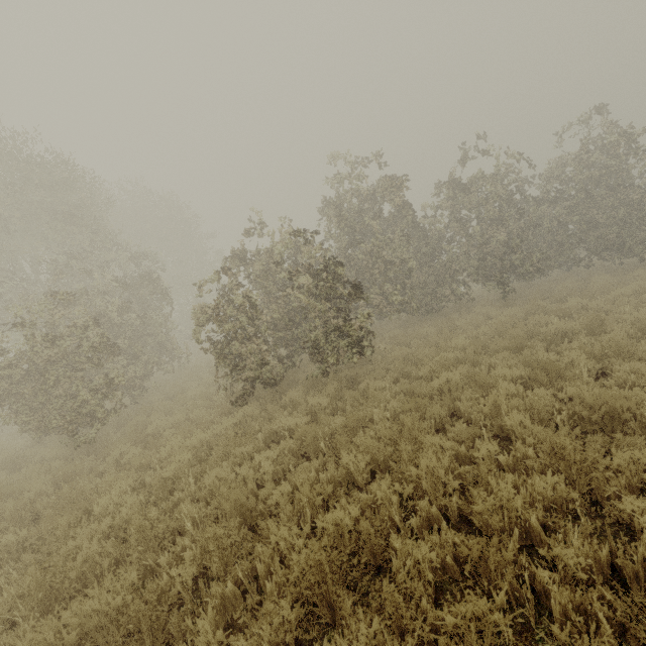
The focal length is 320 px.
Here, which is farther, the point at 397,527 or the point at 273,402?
the point at 273,402

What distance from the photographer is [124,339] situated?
1302 cm

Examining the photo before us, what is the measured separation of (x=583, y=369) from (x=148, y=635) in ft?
25.5

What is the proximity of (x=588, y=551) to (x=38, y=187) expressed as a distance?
1914cm

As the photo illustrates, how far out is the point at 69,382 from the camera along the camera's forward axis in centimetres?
891

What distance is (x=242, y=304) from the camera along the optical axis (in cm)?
829

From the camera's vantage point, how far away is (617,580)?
2.91 metres

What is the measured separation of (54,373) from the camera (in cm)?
830

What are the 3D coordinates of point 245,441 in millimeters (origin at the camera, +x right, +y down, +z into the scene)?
(-1602, 2460, 6699)

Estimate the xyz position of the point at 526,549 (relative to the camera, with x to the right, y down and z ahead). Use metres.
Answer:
(2.15, 2.39, 3.41)

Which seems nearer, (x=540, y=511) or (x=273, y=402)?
(x=540, y=511)

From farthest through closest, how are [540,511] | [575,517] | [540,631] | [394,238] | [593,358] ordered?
[394,238] > [593,358] > [575,517] > [540,511] > [540,631]

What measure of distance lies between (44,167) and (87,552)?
1571 centimetres

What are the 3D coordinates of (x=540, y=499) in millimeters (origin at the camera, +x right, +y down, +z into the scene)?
(2436, 1972, 3617)

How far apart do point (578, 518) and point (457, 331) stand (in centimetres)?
829

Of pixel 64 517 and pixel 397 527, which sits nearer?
pixel 397 527

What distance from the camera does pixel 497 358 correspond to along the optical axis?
26.4 ft

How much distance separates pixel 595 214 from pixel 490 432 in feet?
44.8

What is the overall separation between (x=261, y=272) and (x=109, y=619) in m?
9.03

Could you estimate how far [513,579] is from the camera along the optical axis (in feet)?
9.80

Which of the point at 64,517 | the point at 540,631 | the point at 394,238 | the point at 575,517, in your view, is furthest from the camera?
the point at 394,238

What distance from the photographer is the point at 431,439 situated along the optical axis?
5.07m

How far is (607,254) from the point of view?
1422 cm
